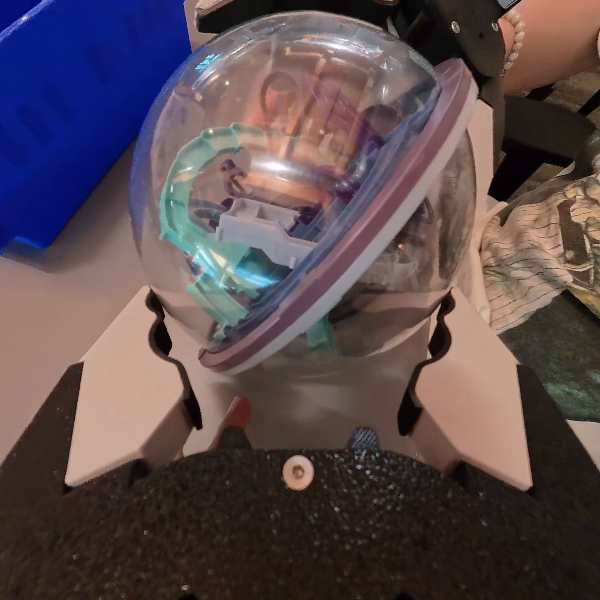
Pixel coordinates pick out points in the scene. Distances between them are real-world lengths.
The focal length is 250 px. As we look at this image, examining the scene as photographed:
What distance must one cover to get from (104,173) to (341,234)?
27.0cm

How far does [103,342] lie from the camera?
0.086 m

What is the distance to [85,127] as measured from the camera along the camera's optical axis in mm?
198

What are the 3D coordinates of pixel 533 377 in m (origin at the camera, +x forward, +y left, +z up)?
(0.075, -0.070, -0.023)

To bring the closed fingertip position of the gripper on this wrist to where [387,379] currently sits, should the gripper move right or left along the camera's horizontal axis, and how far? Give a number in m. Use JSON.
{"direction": "right", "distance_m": 0.067}

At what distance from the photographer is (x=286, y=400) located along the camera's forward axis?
183 mm

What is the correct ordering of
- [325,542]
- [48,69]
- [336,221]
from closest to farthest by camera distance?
[325,542] < [336,221] < [48,69]

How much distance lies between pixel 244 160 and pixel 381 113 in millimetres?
43

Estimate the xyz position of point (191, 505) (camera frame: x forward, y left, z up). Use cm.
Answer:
(4.5, 2.0, -3.7)

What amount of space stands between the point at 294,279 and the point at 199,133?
56 millimetres

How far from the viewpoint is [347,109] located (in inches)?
2.99

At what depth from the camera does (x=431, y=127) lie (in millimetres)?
64

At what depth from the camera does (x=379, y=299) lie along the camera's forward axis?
0.257ft

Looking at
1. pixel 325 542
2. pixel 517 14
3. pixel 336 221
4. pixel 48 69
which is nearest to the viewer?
pixel 325 542

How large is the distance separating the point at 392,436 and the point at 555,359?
156 millimetres

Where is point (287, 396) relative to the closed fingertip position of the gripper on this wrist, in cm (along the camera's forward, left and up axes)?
(3.1, 0.9, -8.5)

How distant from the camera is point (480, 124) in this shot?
0.138 m

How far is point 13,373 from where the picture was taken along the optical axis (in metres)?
0.173

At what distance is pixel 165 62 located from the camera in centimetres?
25.0

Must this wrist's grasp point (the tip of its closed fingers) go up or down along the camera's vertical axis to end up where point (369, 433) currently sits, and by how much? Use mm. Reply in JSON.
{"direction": "down", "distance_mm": 52}

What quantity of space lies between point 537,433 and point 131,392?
0.105 meters

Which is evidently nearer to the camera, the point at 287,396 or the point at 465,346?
the point at 465,346

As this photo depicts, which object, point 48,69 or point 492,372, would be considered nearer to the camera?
point 492,372

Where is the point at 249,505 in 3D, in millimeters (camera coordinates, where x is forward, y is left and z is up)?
(45, 9, -37)

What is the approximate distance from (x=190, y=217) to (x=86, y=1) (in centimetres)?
22.0

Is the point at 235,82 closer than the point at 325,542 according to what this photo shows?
No

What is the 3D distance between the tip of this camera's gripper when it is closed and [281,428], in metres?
0.108
